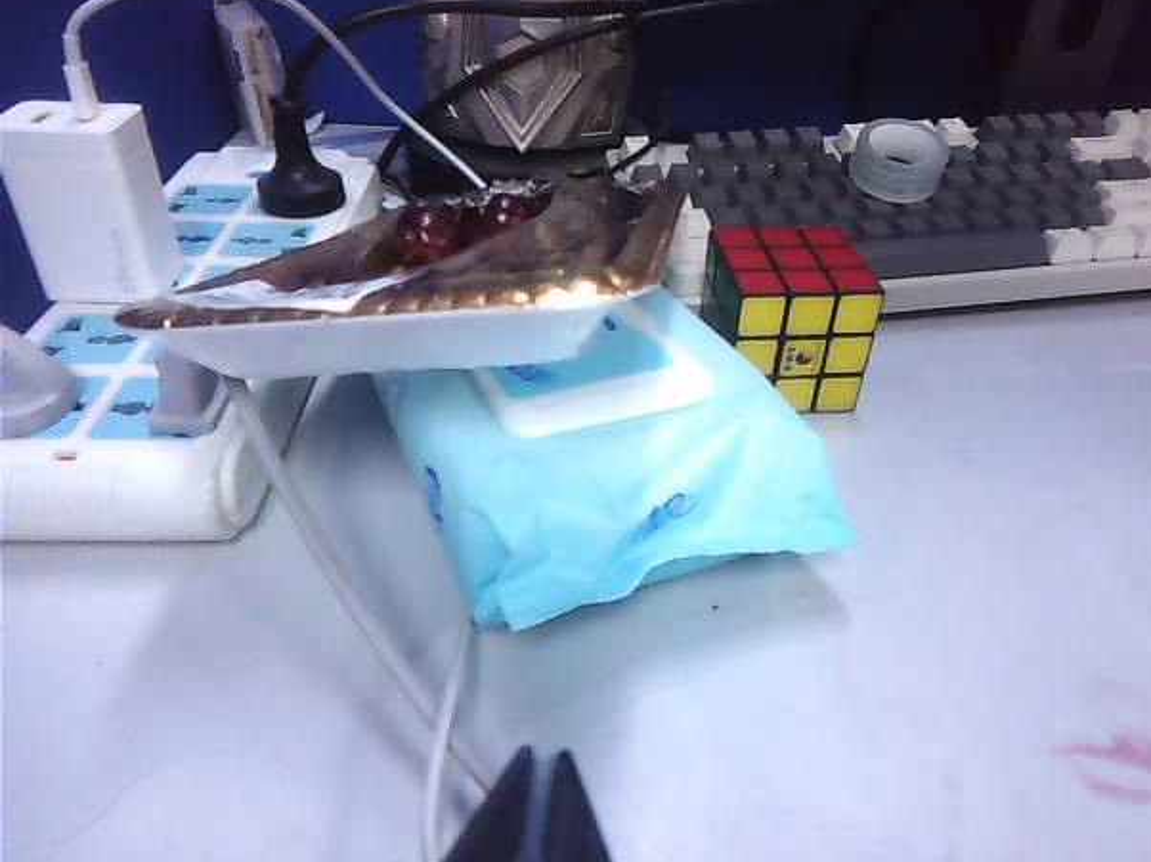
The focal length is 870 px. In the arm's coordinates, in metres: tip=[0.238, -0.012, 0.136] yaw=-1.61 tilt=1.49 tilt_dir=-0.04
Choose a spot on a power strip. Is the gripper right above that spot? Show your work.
Power strip: pixel (96, 429)
Spot straight below the gripper: below the picture
Gap right in the picture ~ -0.161 m
Gap up in the picture ~ 0.168 m
Picture right, in the arm's axes = (cos(yaw), sin(yaw)) = (cos(-1.61), sin(-1.61)) = (-0.039, -0.999)
Picture up, in the arm's axes = (-sin(yaw), cos(yaw)) = (0.999, -0.039)
Move = gap right * picture right + gap up * picture up = -0.161 * (-0.039, -0.999) + 0.168 * (0.999, -0.039) = (0.174, 0.154) m
New position = tip + move = (0.238, -0.012) + (0.174, 0.154) = (0.412, 0.142) m
Length of the move = sqrt(0.174**2 + 0.154**2) = 0.232 m
Lined up (within 0.02 m)? 0.232 >= 0.02, so no
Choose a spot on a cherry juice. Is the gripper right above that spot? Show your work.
Cherry juice: pixel (1134, 757)
Spot straight below the gripper: below the picture
Gap right in the picture ~ 0.146 m
Gap up in the picture ~ 0.086 m
Picture right, in the arm's axes = (cos(yaw), sin(yaw)) = (cos(-1.61), sin(-1.61)) = (-0.039, -0.999)
Picture up, in the arm's axes = (-sin(yaw), cos(yaw)) = (0.999, -0.039)
Move = gap right * picture right + gap up * picture up = 0.146 * (-0.039, -0.999) + 0.086 * (0.999, -0.039) = (0.080, -0.149) m
New position = tip + move = (0.238, -0.012) + (0.080, -0.149) = (0.318, -0.161) m
Length of the move = sqrt(0.080**2 + (-0.149)**2) = 0.169 m
Lined up (within 0.02 m)? 0.169 >= 0.02, so no
